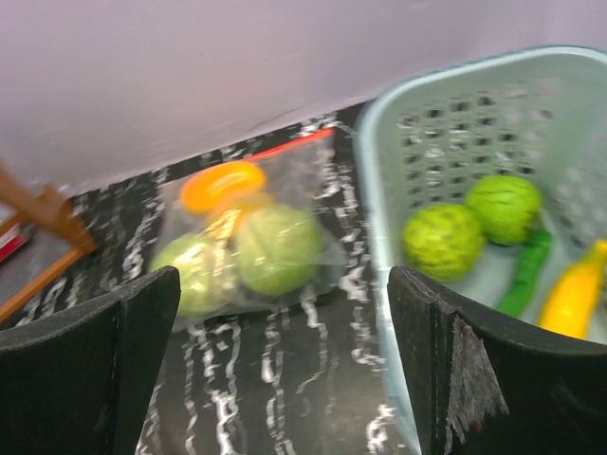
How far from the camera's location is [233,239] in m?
0.396

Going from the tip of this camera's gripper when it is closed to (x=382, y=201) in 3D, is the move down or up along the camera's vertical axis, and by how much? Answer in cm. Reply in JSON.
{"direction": "up", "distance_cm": 3.8}

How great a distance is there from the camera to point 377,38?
19.58 inches

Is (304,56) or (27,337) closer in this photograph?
(27,337)

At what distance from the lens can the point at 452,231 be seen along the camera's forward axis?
327 millimetres

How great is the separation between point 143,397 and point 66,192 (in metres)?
0.661

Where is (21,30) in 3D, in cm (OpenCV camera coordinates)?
(-34.3, -24.3, 44.8)

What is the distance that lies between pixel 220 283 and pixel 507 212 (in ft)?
0.933

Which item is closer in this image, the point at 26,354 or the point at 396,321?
the point at 26,354

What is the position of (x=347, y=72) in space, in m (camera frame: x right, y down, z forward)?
(0.062, -0.227, 0.532)

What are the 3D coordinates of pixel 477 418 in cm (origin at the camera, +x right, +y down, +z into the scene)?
(3.7, 4.0, 7.9)

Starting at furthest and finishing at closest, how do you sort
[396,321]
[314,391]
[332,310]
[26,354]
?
[332,310]
[314,391]
[396,321]
[26,354]

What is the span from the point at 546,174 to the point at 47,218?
59.2 centimetres

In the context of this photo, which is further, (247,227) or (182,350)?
(182,350)

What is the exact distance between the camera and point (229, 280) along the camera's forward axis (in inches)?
15.01

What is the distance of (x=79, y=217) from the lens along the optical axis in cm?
61.3

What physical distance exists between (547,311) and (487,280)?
0.202ft

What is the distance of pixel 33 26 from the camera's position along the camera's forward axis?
1.461 feet

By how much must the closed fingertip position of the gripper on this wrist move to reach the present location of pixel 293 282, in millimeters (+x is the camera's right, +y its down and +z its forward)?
(-3, 36, 236)

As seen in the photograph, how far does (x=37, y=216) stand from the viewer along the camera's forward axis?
0.473 meters

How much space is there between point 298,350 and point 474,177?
10.16 inches

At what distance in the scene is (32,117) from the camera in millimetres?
539

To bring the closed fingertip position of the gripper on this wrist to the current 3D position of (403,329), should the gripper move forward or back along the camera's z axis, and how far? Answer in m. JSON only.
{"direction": "back", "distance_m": 0.020}

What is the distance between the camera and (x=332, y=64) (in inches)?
20.51

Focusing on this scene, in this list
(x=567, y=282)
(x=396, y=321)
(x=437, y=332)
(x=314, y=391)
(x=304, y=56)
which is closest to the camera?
(x=437, y=332)

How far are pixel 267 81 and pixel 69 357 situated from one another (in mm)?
515

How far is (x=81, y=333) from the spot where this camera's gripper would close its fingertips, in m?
0.080
